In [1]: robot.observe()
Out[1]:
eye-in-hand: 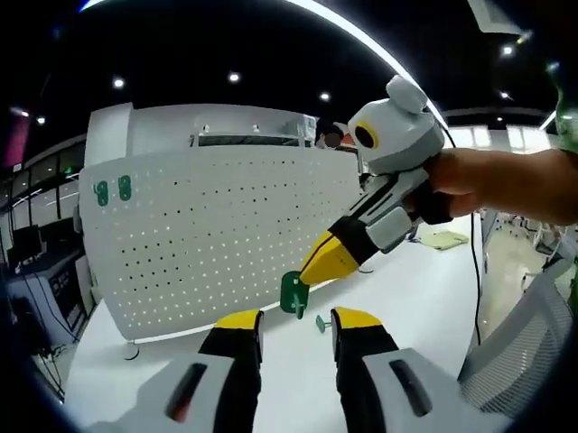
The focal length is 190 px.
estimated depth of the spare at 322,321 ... 33.0cm
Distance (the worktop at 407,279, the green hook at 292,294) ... 45.9cm
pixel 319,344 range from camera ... 28.8cm
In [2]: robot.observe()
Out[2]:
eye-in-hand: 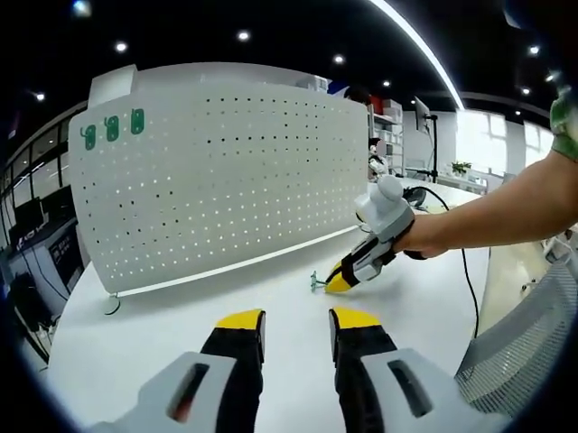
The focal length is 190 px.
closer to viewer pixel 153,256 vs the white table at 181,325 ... the white table at 181,325
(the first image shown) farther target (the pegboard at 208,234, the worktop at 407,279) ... the worktop
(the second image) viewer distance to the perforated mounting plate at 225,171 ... 31.9cm
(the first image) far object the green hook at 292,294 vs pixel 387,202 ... the green hook at 292,294
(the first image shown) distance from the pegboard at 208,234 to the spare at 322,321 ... 27.7cm
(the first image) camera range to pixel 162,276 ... 28.6cm
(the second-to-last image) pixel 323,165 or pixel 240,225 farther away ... pixel 323,165
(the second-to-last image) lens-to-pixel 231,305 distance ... 36.8cm
